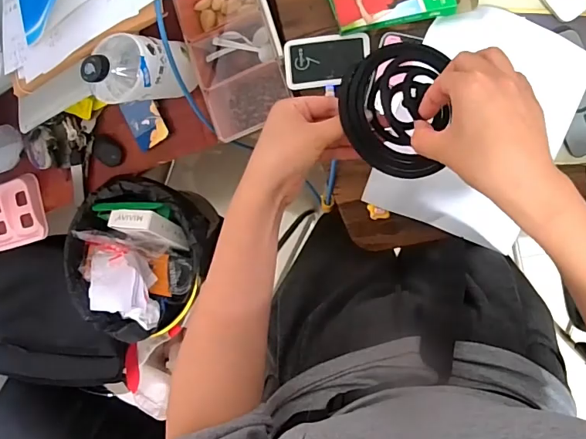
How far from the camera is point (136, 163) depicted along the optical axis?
2.386 feet

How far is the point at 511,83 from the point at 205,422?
1.095 feet

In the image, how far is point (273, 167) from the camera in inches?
14.78

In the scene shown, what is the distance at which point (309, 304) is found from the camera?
51.1 cm

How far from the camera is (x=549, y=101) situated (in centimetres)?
50.7

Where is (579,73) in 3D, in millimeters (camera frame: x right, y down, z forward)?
(336, -200, 489)

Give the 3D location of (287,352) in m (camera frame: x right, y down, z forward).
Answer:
(-0.007, 0.130, 0.455)

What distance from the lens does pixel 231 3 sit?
0.67 m

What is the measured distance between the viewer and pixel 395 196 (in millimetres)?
602

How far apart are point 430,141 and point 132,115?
1.710 ft

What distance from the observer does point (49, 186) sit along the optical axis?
2.514 feet

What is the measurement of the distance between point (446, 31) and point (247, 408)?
1.490ft

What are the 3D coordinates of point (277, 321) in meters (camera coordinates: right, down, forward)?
(-0.018, 0.110, 0.510)

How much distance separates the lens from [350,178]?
60.1cm

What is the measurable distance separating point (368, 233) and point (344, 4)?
0.976ft

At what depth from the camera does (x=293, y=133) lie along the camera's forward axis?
1.246 feet
